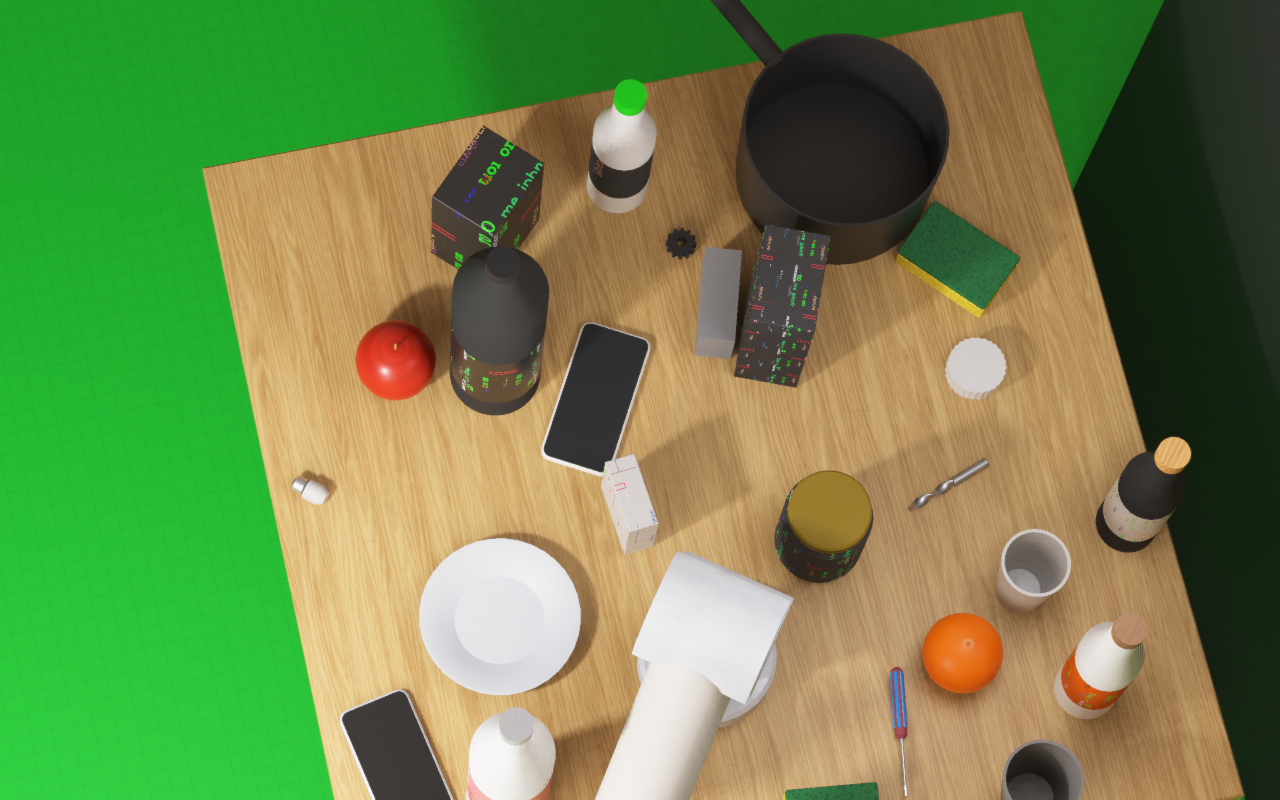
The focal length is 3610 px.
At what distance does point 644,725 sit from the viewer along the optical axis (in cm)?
312.3

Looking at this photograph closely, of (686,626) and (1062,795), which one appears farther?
(1062,795)

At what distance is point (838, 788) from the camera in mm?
3360

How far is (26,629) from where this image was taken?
4.02 meters

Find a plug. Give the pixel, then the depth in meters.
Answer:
(310, 490), 3.427 meters

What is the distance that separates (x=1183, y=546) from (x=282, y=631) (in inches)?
40.19

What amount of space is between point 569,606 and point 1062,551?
46.6cm

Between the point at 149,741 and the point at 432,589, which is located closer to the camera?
the point at 432,589

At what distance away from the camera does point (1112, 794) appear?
340.3 cm

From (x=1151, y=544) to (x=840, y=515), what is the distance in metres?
0.33

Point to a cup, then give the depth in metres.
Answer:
(1031,570), 3.456 metres

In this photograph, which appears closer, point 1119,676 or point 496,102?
point 1119,676

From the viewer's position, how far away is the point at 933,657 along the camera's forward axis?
337.7 centimetres

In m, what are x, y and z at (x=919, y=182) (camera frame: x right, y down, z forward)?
(0.277, -0.215, 3.577)

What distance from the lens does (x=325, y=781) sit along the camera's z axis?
3991 mm

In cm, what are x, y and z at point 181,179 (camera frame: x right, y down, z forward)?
(-53.3, -25.6, 419.8)

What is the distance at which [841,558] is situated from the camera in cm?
336.5

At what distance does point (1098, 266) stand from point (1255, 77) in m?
0.74

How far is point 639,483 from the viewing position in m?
3.38
